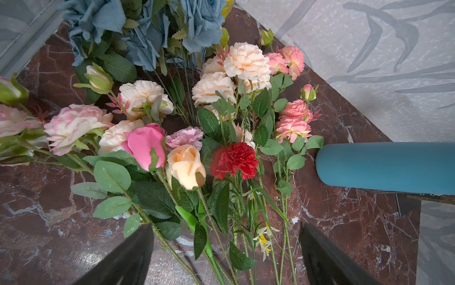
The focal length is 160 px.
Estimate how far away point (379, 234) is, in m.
0.48
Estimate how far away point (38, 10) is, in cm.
27.2
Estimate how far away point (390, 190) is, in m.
0.30
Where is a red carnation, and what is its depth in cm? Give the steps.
Location: (234, 157)
Edge pixels: (212, 160), (258, 161)
Apparent size = √((258 − 212)² + (161 − 160)²) = 46 px
Actual size ≈ 6.8 cm
Distance from the camera = focal length × actual size ÷ apparent size = 160 × 6.8 ÷ 46 = 23.7 cm
